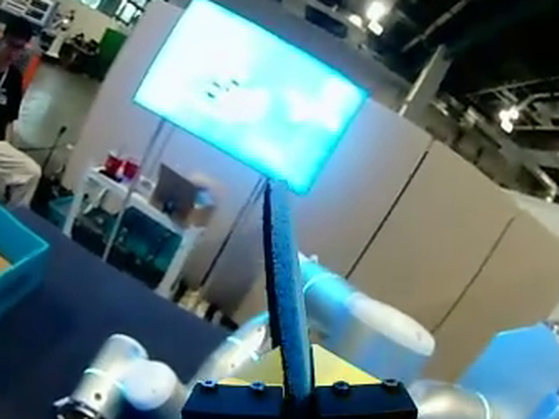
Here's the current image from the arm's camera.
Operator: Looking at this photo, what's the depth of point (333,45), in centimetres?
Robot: 695 cm.
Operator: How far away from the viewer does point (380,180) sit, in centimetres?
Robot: 210 cm.
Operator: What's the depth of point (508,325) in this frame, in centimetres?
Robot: 209 cm.
